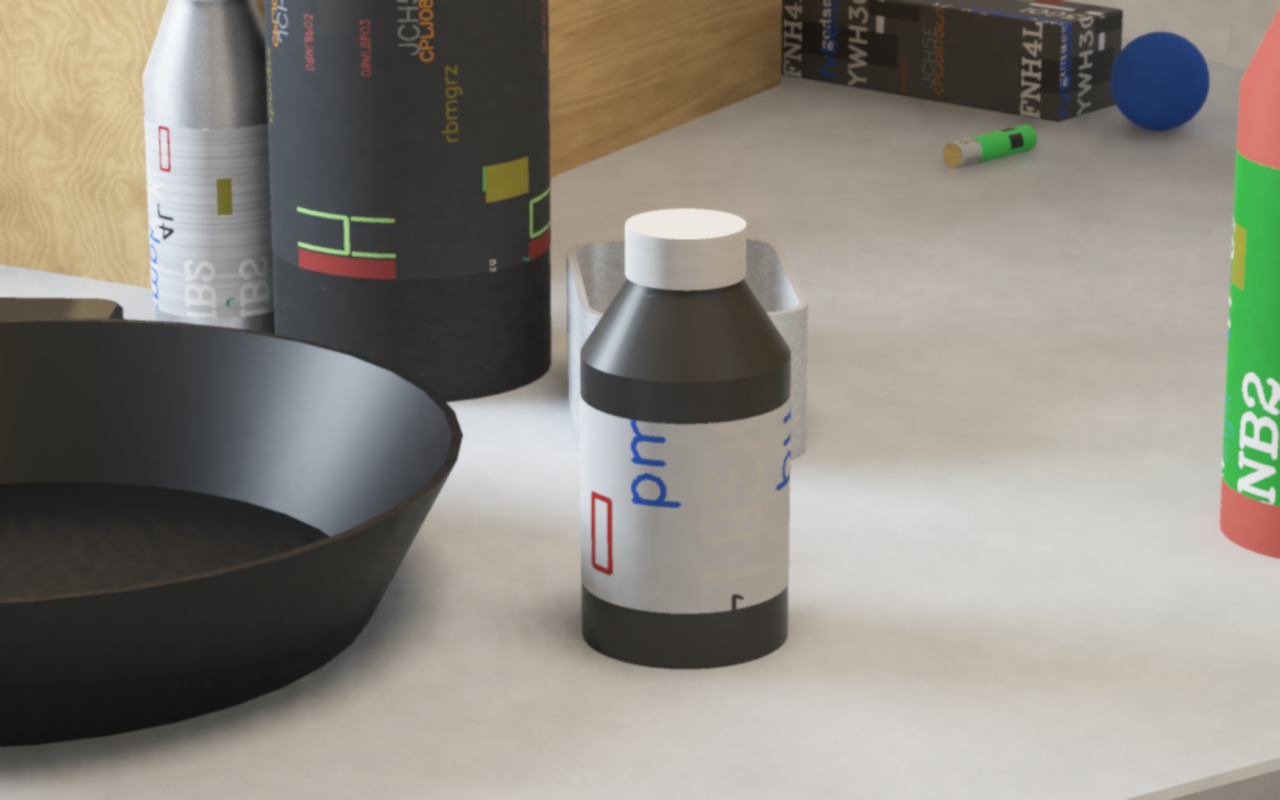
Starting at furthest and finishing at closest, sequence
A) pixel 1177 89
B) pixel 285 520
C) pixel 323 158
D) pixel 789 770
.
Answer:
pixel 1177 89
pixel 323 158
pixel 285 520
pixel 789 770

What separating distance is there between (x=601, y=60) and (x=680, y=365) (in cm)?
55.3

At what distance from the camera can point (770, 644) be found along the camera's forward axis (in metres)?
0.937

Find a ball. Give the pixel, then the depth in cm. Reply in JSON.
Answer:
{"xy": [1159, 81], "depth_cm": 147.5}

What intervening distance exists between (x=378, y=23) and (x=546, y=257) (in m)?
0.101

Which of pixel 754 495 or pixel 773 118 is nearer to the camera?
pixel 754 495

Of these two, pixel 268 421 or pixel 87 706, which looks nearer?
pixel 87 706

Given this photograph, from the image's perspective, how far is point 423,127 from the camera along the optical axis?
111.7 cm

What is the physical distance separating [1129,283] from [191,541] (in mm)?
402

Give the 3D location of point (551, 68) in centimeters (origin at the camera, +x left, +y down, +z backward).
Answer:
(3.4, -12.6, -141.2)

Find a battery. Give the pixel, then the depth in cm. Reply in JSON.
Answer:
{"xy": [989, 146], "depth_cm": 144.1}

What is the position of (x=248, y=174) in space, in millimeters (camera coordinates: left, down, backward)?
(124, -71, -1170)

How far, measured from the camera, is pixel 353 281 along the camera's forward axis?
1134 mm

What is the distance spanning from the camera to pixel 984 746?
2.885ft

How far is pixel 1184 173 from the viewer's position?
1.428 metres

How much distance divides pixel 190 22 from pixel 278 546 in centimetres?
22.6

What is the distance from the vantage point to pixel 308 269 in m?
1.142

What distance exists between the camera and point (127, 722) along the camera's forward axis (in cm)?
88.6

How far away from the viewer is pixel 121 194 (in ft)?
4.158
